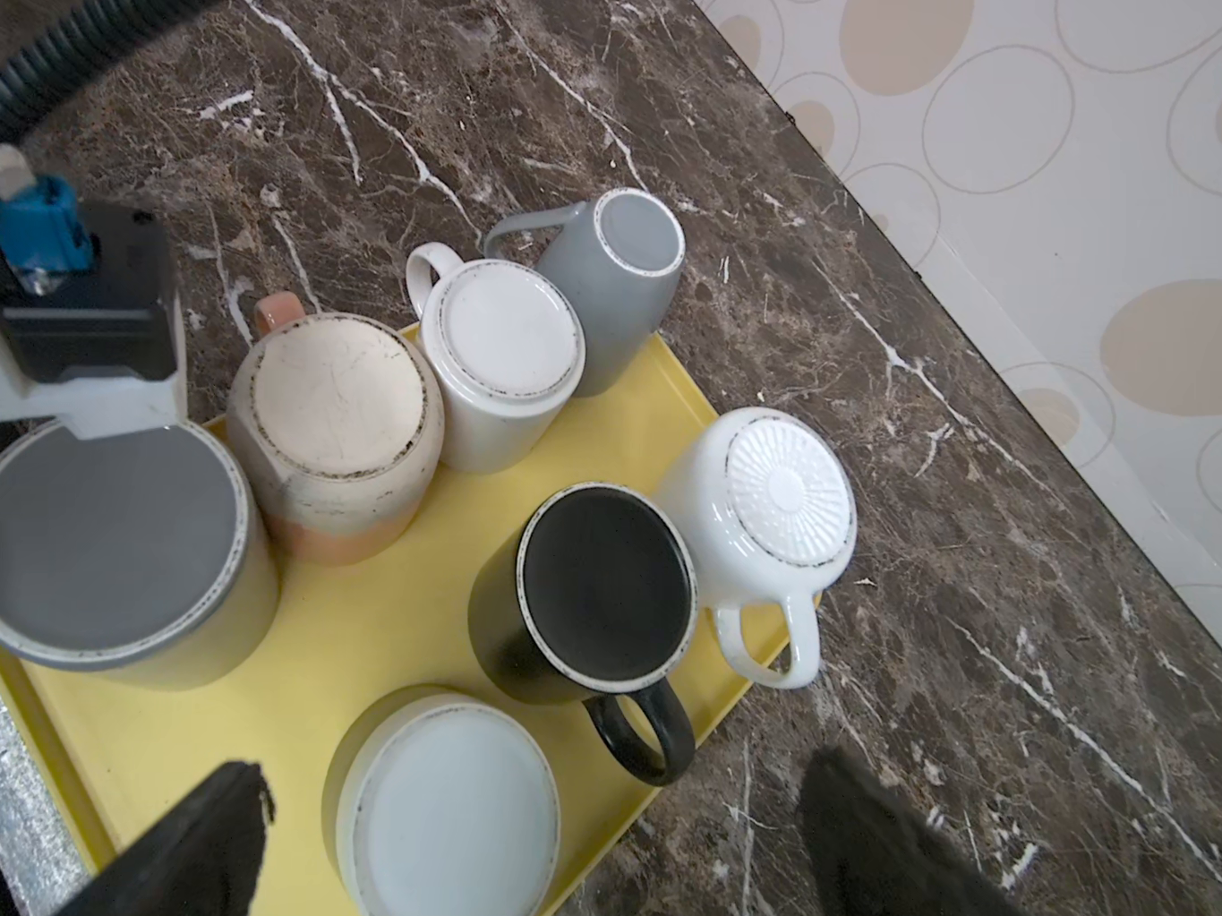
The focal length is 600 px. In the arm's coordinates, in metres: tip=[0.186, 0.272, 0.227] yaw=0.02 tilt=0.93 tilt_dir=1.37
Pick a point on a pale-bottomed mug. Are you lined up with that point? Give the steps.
Pale-bottomed mug: pixel (458, 834)
Where the gripper would land if it went straight down: (424, 763)
Error right in the picture: about 0.012 m
Error up in the picture: about -0.018 m
Picture right, in the arm's axes = (cos(yaw), sin(yaw)) = (cos(0.02), sin(0.02)) = (1.000, 0.020)
Picture up, in the arm's axes = (-sin(yaw), cos(yaw)) = (-0.020, 1.000)
Move = error right * picture right + error up * picture up = 0.012 * (1.000, 0.020) + (-0.018) * (-0.020, 1.000) = (0.012, -0.018) m
New position = tip + move = (0.186, 0.272) + (0.012, -0.018) = (0.198, 0.254) m
Length of the move = sqrt(0.012^2 + (-0.018)^2) = 0.022 m
Lined up (within 0.02 m)? 0.022 >= 0.02, so no
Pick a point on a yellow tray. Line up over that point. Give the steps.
Yellow tray: pixel (326, 648)
Where the gripper would land if it went straight down: (424, 763)
Error right in the picture: about -0.037 m
Error up in the picture: about 0.045 m
Picture right, in the arm's axes = (cos(yaw), sin(yaw)) = (cos(0.02), sin(0.02)) = (1.000, 0.020)
Picture up, in the arm's axes = (-sin(yaw), cos(yaw)) = (-0.020, 1.000)
Move = error right * picture right + error up * picture up = -0.037 * (1.000, 0.020) + 0.045 * (-0.020, 1.000) = (-0.038, 0.044) m
New position = tip + move = (0.186, 0.272) + (-0.038, 0.044) = (0.148, 0.316) m
Length of the move = sqrt((-0.038)^2 + 0.044^2) = 0.058 m
Lined up before moving (within 0.02 m)? 0.058 >= 0.02, so no
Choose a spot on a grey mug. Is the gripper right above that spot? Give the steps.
Grey mug: pixel (102, 546)
Where the gripper would land if it went straight down: (424, 763)
Error right in the picture: about -0.102 m
Error up in the picture: about 0.056 m
Picture right, in the arm's axes = (cos(yaw), sin(yaw)) = (cos(0.02), sin(0.02)) = (1.000, 0.020)
Picture up, in the arm's axes = (-sin(yaw), cos(yaw)) = (-0.020, 1.000)
Move = error right * picture right + error up * picture up = -0.102 * (1.000, 0.020) + 0.056 * (-0.020, 1.000) = (-0.103, 0.054) m
New position = tip + move = (0.186, 0.272) + (-0.103, 0.054) = (0.083, 0.326) m
Length of the move = sqrt((-0.103)^2 + 0.054^2) = 0.116 m
Lined up (within 0.02 m)? 0.116 >= 0.02, so no
